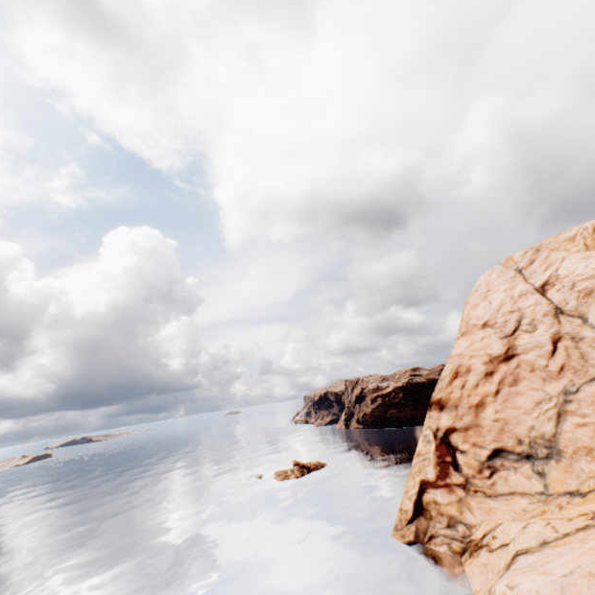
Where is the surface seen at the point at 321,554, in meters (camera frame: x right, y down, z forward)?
(2.18, 23.93, 28.69)

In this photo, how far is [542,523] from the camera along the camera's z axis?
2093 cm

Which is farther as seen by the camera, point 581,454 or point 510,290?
point 510,290

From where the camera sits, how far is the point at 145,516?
46.2 metres

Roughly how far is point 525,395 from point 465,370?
22.8ft

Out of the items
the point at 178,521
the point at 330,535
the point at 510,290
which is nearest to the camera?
the point at 330,535

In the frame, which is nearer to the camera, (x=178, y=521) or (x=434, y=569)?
(x=434, y=569)

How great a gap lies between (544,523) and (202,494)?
1949 inches

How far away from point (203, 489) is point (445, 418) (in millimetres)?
44203

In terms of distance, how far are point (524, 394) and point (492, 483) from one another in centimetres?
942

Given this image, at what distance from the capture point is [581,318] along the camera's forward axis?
98.6 ft

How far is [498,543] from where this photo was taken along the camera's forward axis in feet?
73.5

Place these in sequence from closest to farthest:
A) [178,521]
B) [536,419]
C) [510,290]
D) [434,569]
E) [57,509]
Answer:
[434,569] < [536,419] < [510,290] < [178,521] < [57,509]

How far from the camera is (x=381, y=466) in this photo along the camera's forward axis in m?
52.9

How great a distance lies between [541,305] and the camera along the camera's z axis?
34.1 meters

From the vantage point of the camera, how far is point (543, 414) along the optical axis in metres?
29.5

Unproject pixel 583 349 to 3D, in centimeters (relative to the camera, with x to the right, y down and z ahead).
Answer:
(2686, 494, 2910)

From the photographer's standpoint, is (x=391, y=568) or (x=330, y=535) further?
(x=330, y=535)

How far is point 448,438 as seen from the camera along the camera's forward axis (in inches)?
1416

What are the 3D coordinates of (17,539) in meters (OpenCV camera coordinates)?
(-40.95, 35.48, 44.76)

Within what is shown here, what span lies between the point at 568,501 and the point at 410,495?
41.5ft

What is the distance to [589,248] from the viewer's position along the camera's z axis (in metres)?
31.1

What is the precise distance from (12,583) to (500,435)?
53372 millimetres
